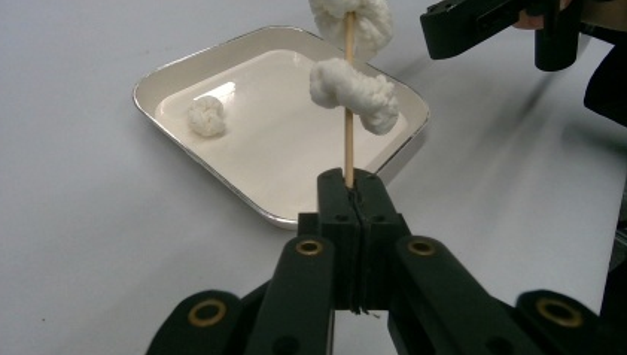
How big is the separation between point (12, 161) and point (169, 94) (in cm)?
9.0

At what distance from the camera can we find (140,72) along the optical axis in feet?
0.757

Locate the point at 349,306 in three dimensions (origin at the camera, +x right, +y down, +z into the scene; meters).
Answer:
(0.009, 0.032, 0.080)

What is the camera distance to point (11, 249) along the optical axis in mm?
139

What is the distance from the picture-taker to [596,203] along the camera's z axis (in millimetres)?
213

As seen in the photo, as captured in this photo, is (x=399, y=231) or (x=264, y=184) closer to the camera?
(x=399, y=231)

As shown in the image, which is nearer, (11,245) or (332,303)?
(332,303)

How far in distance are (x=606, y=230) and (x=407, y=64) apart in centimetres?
19.2

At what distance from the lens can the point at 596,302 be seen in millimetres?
165

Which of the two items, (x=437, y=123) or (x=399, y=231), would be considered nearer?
(x=399, y=231)

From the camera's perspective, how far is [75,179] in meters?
0.167

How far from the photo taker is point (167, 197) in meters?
0.168

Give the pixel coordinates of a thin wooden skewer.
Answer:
[349, 140]

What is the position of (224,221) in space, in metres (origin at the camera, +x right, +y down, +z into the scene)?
(-0.045, 0.022, 0.164)

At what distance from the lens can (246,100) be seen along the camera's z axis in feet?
0.735

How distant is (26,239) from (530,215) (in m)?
0.268

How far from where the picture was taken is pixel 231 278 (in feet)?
0.478

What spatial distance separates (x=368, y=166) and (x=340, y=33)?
9.5 cm

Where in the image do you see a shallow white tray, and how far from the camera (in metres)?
(249, 149), 0.194 metres
